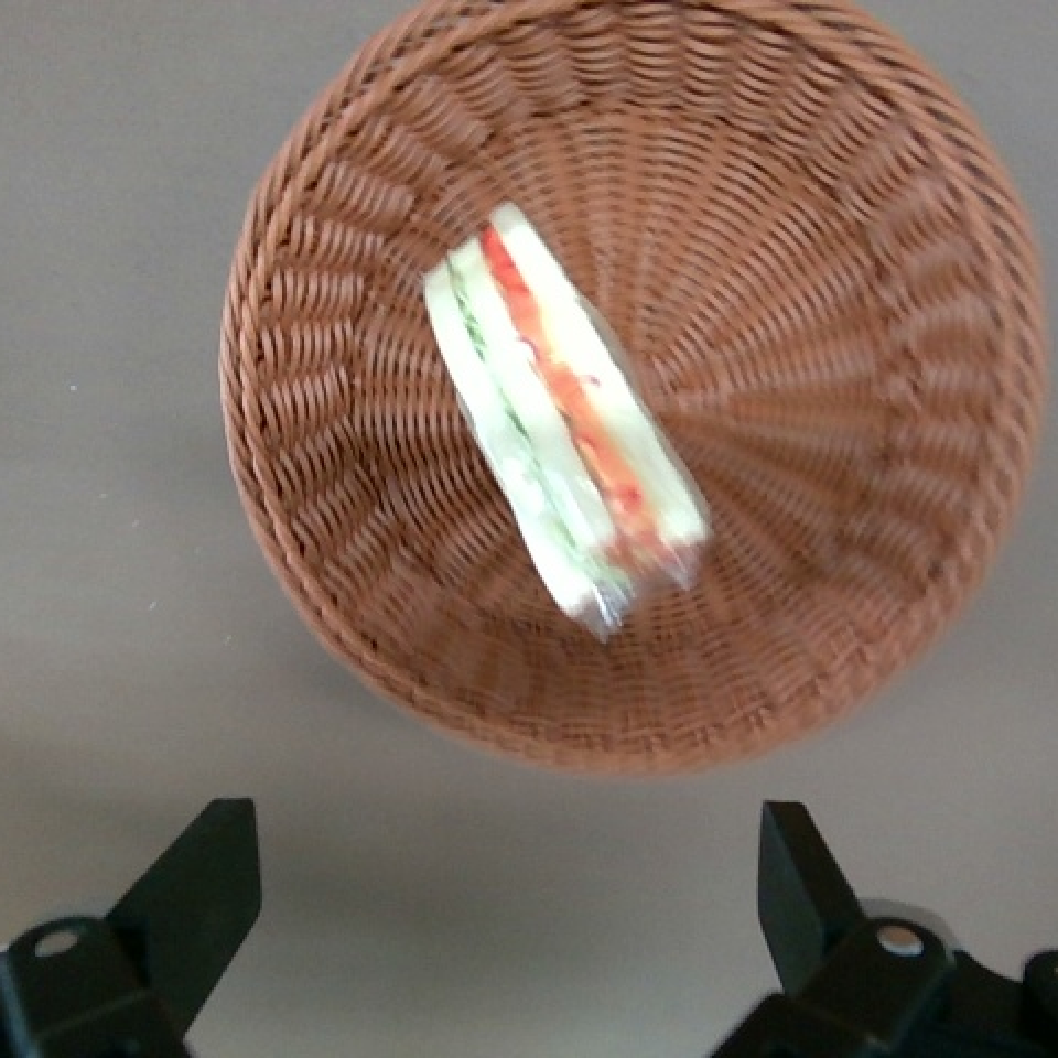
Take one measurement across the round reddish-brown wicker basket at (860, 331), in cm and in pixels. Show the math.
Physical size ≈ 29.0 cm
Edge pixels: (221, 385), (1043, 385)
Size in pixels = 1043 - 221 = 822 px
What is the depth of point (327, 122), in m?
0.279
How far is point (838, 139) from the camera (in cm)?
30.2
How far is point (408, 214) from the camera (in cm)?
32.7
